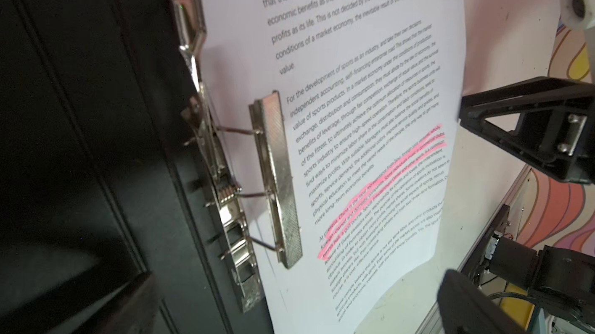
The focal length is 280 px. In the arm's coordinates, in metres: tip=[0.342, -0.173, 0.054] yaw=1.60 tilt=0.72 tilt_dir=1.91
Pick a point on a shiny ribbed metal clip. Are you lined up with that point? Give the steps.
Shiny ribbed metal clip: at (277, 179)
Going straight down, the gripper lands at: (230, 234)
Error right in the image ≈ 0.007 m
Error up in the image ≈ 0.032 m
Image right, in the arm's axes = (cos(yaw), sin(yaw)) = (cos(1.60), sin(1.60)) = (-0.029, 1.000)
Image up, in the arm's axes = (-sin(yaw), cos(yaw)) = (-1.000, -0.029)
Move = error right × image right + error up × image up = 0.007 × (-0.029, 1.000) + 0.032 × (-1.000, -0.029) = (-0.032, 0.006) m
Goal = tip + move = (0.342, -0.173) + (-0.032, 0.006) = (0.310, -0.167) m
Distance to move = √((-0.032)² + 0.006²) = 0.033 m
Lined up (within 0.02 m)? 0.033 ≥ 0.02, so no
